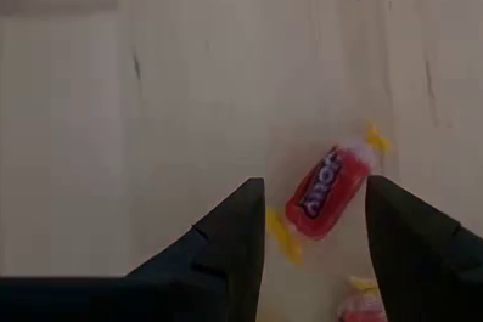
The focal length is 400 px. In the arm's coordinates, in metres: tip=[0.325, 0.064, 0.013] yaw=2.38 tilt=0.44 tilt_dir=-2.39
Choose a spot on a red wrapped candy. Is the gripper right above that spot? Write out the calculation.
Red wrapped candy: at (325, 193)
Going straight down, the gripper lands at: (299, 187)
Error right in the image ≈ 0.008 m
Error up in the image ≈ -0.002 m
Image right, in the arm's axes = (cos(yaw), sin(yaw)) = (cos(2.38), sin(2.38)) = (-0.724, 0.690)
Image up, in the arm's axes = (-sin(yaw), cos(yaw)) = (-0.690, -0.724)
Move = error right × image right + error up × image up = 0.008 × (-0.724, 0.690) + (-0.002) × (-0.690, -0.724) = (-0.004, 0.007) m
Goal = tip + move = (0.325, 0.064) + (-0.004, 0.007) = (0.321, 0.071) m
Distance to move = √((-0.004)² + 0.007²) = 0.008 m
Lined up (within 0.02 m)? 0.008 < 0.02, so yes
